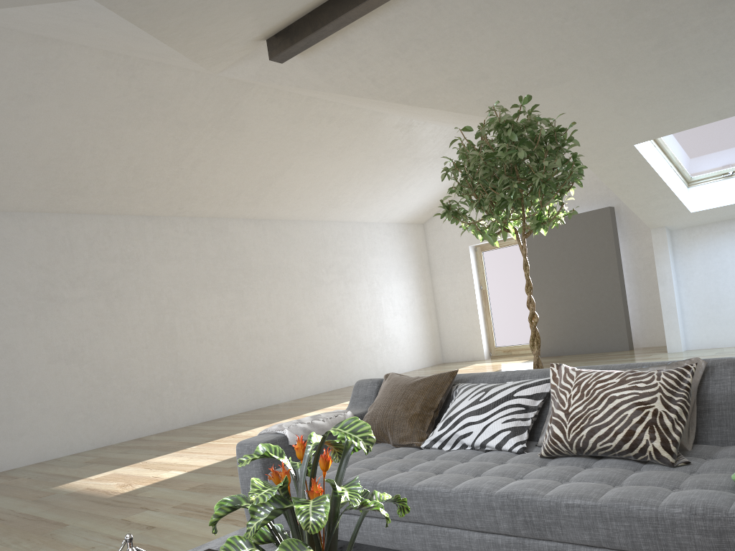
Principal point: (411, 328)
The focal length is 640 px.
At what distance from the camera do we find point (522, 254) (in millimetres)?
3333

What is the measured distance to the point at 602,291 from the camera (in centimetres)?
1001

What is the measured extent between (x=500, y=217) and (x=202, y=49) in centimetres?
332

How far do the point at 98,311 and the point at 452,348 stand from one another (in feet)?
21.7

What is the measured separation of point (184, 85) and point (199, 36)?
1857 millimetres

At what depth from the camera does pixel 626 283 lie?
10064mm

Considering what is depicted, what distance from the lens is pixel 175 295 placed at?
8.39m

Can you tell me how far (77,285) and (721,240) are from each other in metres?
8.05

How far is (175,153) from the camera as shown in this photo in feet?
23.9

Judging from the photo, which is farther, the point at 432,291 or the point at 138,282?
the point at 432,291

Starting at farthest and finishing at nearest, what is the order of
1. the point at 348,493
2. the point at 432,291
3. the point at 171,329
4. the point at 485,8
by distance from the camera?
the point at 432,291
the point at 171,329
the point at 485,8
the point at 348,493

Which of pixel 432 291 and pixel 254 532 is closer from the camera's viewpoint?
pixel 254 532

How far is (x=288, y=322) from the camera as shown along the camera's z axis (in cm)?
975

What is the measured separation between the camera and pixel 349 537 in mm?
2536

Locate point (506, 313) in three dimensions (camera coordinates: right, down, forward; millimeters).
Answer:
(1753, -281, 11781)

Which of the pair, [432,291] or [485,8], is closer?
[485,8]

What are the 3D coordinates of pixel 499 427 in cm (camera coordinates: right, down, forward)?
(36, 41, 259)

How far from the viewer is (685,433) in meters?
2.21

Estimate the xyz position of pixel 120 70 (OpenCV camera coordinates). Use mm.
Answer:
(-2673, -2365, 5844)

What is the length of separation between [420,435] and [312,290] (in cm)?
753

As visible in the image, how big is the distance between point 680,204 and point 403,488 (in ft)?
22.8

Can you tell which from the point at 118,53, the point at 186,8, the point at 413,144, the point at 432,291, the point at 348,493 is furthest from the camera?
the point at 432,291

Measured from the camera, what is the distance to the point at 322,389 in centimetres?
1014
